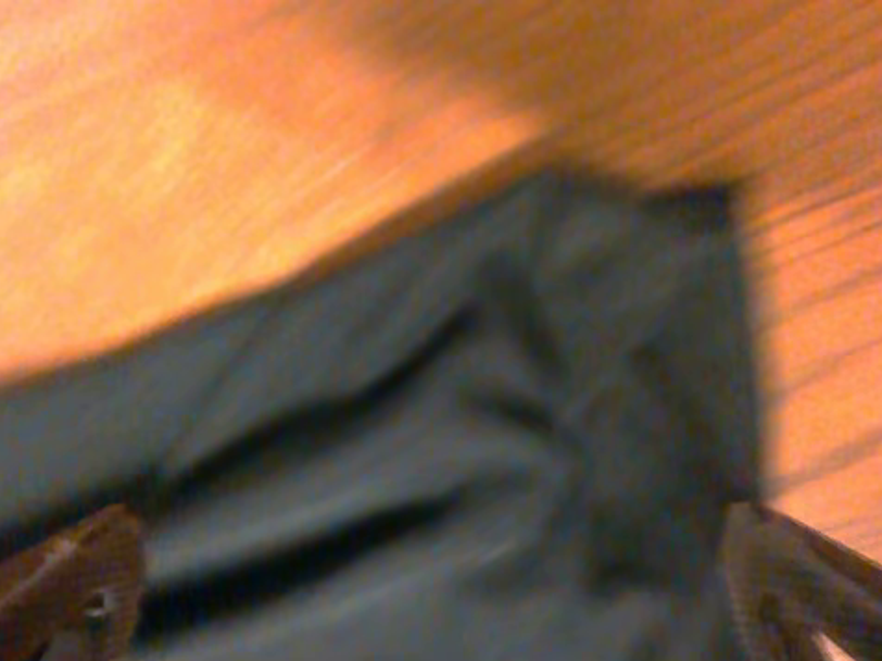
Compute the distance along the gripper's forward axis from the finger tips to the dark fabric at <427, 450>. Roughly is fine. I'd say 9 cm.
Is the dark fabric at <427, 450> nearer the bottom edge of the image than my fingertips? No.
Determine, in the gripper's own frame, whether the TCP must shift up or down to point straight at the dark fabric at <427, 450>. Shift down.
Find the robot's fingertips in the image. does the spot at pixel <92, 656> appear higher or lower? The spot at pixel <92, 656> is lower in the image.
